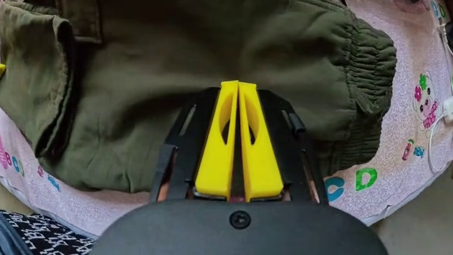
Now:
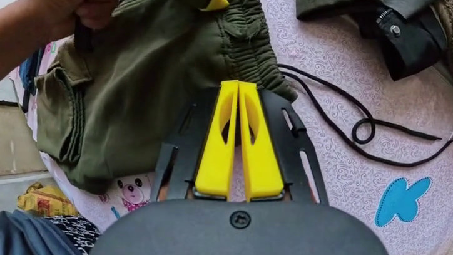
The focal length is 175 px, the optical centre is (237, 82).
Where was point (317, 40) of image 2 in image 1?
out of view
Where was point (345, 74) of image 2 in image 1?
out of view
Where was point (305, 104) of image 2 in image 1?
out of view
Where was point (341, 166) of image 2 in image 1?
hidden
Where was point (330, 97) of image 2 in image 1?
out of view
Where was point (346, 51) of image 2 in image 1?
out of view
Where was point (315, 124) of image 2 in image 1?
hidden
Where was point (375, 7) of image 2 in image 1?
out of view
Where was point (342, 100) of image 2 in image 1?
out of view
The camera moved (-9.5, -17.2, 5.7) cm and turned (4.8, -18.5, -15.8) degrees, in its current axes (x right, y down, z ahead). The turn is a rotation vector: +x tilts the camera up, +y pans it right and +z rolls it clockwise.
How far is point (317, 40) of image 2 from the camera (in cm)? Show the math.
Same point in image 1: out of view, so can't triangulate
Depth ≈ 22.9 cm
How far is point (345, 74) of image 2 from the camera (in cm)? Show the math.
Same point in image 1: out of view, so can't triangulate
Depth ≈ 21.3 cm
